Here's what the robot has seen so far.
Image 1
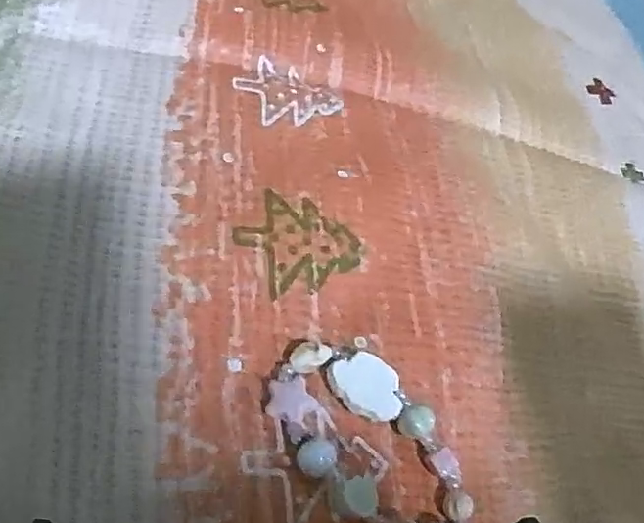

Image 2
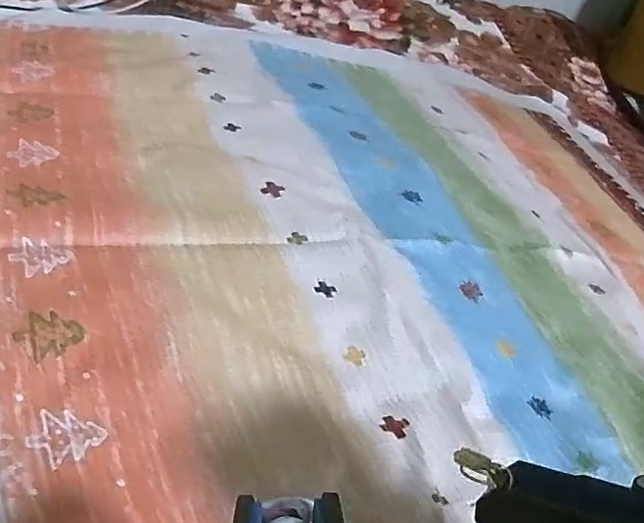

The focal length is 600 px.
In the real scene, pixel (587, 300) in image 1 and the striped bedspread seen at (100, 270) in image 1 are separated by 18 cm, point to point.
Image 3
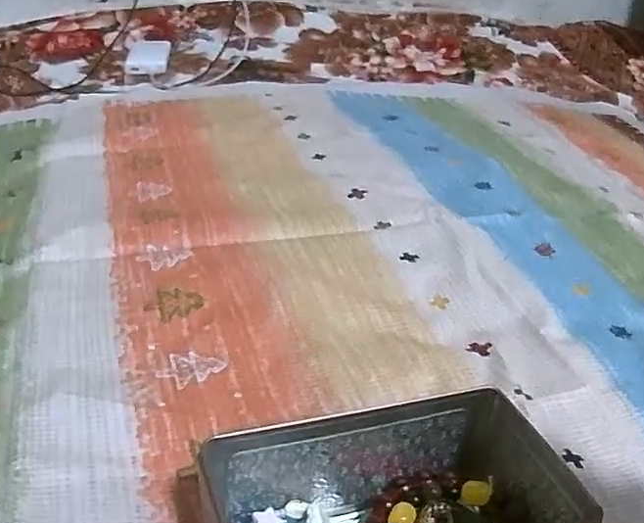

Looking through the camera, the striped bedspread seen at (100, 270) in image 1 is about 16 cm away.
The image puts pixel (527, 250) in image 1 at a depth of 23 cm.
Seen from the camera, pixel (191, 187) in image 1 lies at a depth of 19 cm.
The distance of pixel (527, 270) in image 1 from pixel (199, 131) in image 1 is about 13 cm.
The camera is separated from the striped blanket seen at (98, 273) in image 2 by 37 cm.
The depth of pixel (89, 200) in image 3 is 54 cm.
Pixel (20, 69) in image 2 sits 53 cm from the camera.
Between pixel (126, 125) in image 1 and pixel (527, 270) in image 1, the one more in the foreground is pixel (126, 125) in image 1.
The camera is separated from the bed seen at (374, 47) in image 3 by 105 cm.
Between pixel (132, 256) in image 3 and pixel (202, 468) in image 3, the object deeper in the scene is pixel (132, 256) in image 3.
